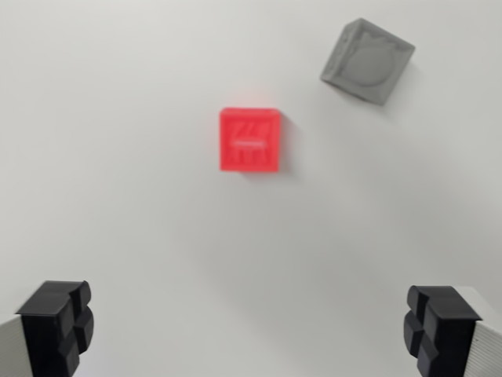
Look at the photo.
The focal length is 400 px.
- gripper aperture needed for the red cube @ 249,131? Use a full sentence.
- A grasp on the red cube @ 249,131 requires a jaw opening of about 52 millimetres.
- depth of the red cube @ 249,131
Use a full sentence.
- The camera's distance to the red cube @ 249,131 comes out to 353 millimetres.
